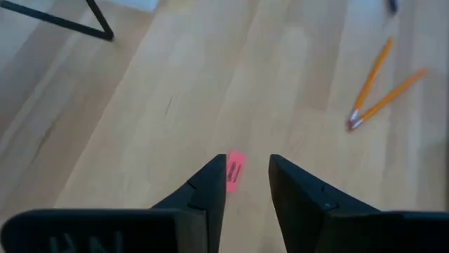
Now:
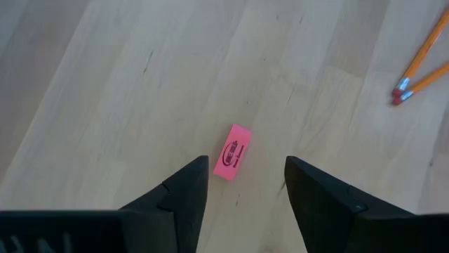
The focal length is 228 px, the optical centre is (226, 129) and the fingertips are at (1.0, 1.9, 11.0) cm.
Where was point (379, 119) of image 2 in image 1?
[339, 143]
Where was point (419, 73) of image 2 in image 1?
[366, 105]
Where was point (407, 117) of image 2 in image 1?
[361, 140]
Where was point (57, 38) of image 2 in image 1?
[102, 93]
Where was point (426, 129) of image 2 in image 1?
[377, 148]
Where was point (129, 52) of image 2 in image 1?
[154, 100]
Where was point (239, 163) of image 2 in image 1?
[238, 179]
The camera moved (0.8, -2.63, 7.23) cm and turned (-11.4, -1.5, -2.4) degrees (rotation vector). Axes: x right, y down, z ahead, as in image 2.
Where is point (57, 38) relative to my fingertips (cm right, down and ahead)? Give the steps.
Match in image 1: (102, 93)
Lens distortion: small
Without the rotation = (102, 93) rotated by (11.4, 1.5, 2.4) degrees = (106, 40)
Parallax in x = 106 − 57 = 49 px
Pixels from centre = 106 − 226 = -120 px
Depth = (focal length × move right − pixels from centre × move ahead) / parallax = (228 × 0.8 − (-120) × 7.23) / 49 = (182.4 − (-867.6)) / 49 = 1050 / 49 = 21.4 cm
Right of the camera ≈ -16.1 cm
Down from the camera ≈ -8.6 cm
From the fingertips = (right, down, depth) − fingertips = (-16.1, -8.6, 21.4) − (1.0, 1.9, 11.0) = (-17.1, -10.5, 10.4) cm
Between the fingers? no
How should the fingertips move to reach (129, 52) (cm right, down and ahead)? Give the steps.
Match in image 1: (154, 100)
Lens distortion: small
Without the rotation = (154, 100) rotated by (11.4, 1.5, 2.4) degrees = (160, 49)
Parallax in x = 160 − 129 = 31 px
Pixels from centre = 160 − 226 = -66 px
Depth = (focal length × move right − pixels from centre × move ahead) / parallax = (228 × 0.8 − (-66) × 7.23) / 31 = (182.4 − (-477.18)) / 31 = 659.58 / 31 = 21.3 cm
Right of the camera = (x − centre x) × depth / focal length = (129 − 226) × 21.3 / 228 = -9.1 cm
Down from the camera = (y − centre y) × depth / focal length = (52 − 129) × 21.3 / 228 = -7.2 cm
From the fingertips = (right, down, depth) − fingertips = (-9.1, -7.2, 21.3) − (1.0, 1.9, 11.0) = (-10.1, -9.1, 10.3) cm
Between the fingers? no
